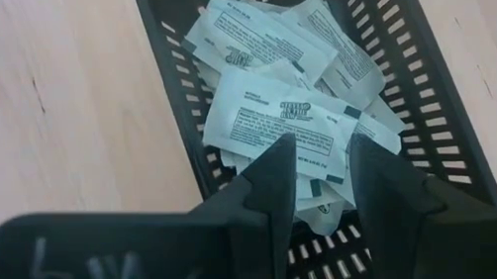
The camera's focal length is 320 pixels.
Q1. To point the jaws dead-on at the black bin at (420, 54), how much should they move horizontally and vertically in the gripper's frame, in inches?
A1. right: 1.9 in / up: 1.0 in

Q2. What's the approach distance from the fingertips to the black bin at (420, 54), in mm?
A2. 48 mm

